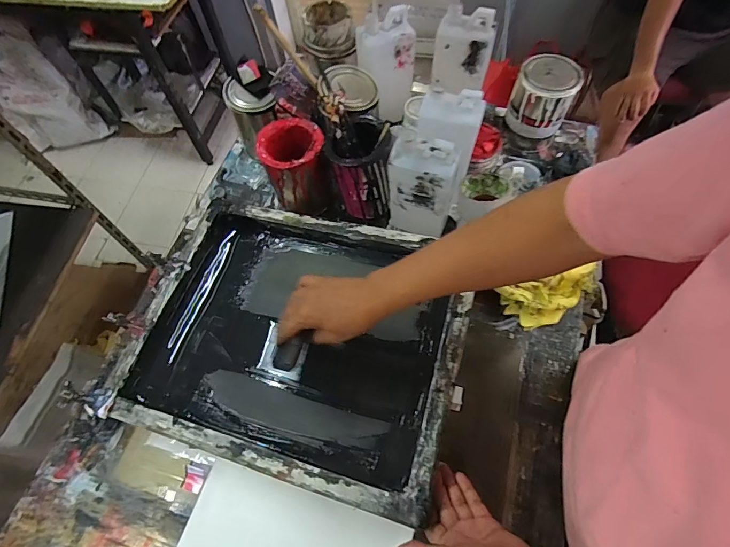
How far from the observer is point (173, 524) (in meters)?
0.548

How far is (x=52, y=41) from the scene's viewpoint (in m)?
1.803

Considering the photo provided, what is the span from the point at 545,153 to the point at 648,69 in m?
0.752

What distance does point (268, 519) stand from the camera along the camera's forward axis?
0.549 meters

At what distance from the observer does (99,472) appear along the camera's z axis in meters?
0.584

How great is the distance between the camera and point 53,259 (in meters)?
1.144

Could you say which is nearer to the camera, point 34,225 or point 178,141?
point 34,225

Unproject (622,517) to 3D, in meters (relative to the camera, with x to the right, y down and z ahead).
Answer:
(0.195, 0.185, 0.296)

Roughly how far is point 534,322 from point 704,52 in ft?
4.576

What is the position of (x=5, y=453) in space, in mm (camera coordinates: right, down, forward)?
(-1207, 603, 1310)

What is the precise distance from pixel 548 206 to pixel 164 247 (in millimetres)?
1792

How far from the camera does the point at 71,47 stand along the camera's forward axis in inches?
61.41

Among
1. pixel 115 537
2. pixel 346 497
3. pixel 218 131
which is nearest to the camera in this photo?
pixel 346 497

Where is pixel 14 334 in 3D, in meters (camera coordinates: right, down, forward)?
(-0.964, 0.167, 1.073)

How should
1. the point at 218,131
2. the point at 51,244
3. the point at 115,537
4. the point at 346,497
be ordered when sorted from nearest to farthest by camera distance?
the point at 346,497 → the point at 115,537 → the point at 51,244 → the point at 218,131

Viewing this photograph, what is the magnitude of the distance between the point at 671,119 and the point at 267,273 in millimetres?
2173

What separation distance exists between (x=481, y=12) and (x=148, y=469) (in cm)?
90.0

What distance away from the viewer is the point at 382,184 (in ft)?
2.131

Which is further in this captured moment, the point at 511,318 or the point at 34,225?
the point at 34,225

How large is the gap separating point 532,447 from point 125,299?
61.77 inches

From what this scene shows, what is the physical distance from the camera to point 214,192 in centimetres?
80.2

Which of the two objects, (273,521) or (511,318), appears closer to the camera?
(273,521)

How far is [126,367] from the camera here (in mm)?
612
